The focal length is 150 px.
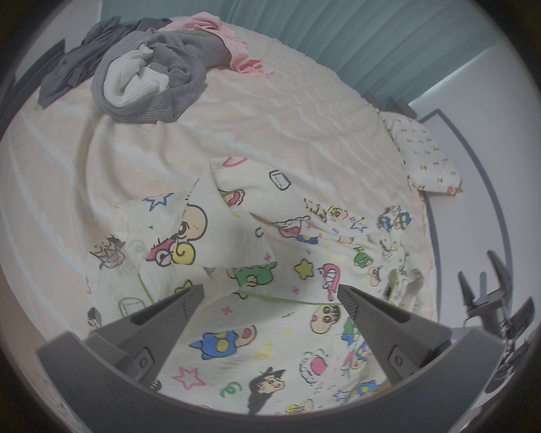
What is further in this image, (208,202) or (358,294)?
(208,202)

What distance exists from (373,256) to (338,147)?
0.233 meters

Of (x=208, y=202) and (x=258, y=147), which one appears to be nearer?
(x=208, y=202)

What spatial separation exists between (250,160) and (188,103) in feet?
0.499

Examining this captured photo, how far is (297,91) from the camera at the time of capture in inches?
12.00

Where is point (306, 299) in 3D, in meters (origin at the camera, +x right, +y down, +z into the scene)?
(0.040, 0.090, 0.141)

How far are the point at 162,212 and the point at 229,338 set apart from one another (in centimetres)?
12.5

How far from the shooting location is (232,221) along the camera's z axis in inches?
4.07

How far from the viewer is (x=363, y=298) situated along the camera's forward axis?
6.4 cm

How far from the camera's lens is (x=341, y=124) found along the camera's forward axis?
0.339m

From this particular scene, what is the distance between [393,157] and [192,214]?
76.8 centimetres

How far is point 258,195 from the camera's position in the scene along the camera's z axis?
0.137 metres

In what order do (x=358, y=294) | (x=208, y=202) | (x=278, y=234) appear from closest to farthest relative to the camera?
(x=358, y=294) < (x=208, y=202) < (x=278, y=234)

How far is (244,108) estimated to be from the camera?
20.2 cm

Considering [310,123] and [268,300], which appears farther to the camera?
[310,123]

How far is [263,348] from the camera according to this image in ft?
0.367

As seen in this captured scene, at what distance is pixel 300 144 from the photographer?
226 millimetres

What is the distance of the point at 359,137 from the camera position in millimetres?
366

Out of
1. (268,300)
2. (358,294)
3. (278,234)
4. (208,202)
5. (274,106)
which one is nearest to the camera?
(358,294)

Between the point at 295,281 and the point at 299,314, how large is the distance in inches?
1.54

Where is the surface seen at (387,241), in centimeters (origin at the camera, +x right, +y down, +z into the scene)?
(22.1, 4.7, 22.6)

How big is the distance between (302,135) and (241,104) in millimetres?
119

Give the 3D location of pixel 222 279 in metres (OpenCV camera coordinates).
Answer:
(-0.040, 0.055, 0.117)
